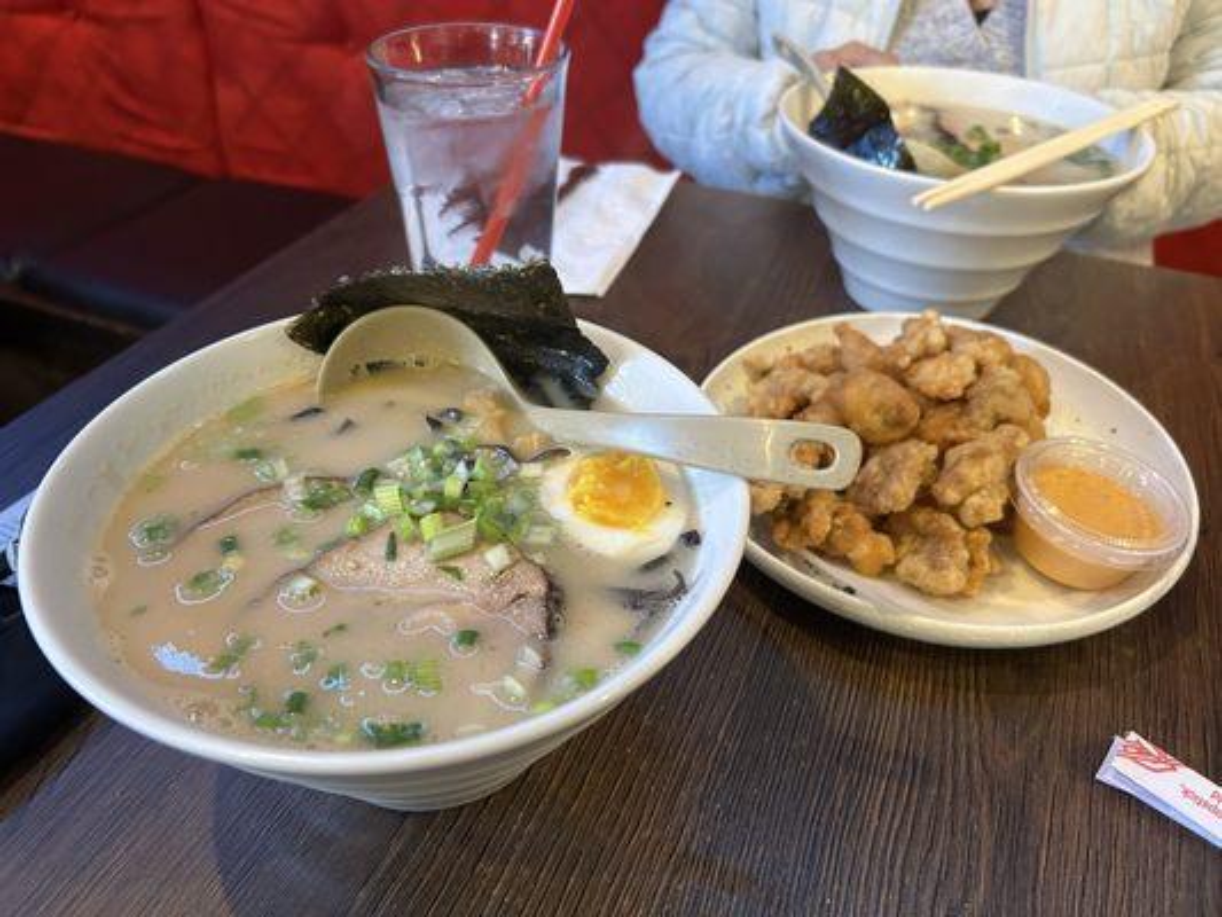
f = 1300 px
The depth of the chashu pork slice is 407 mm.
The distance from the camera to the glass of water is 596 mm.
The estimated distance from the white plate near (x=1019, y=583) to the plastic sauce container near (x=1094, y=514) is 40 mm.
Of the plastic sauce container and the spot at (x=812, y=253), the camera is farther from the spot at (x=812, y=253).
